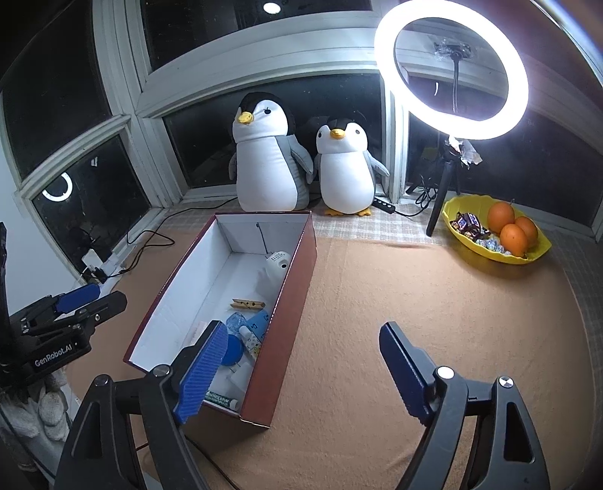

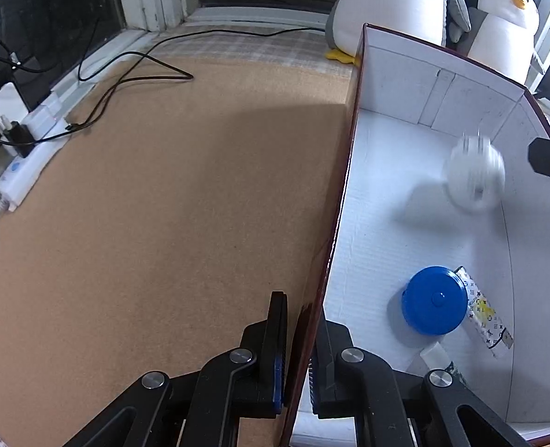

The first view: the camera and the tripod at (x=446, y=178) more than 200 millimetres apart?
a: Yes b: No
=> a
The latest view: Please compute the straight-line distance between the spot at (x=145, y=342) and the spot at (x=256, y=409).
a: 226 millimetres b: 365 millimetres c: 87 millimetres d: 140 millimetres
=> d
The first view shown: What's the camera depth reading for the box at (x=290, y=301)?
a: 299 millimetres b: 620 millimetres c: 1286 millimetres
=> a
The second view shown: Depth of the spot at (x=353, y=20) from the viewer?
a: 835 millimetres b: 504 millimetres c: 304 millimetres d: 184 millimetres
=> c
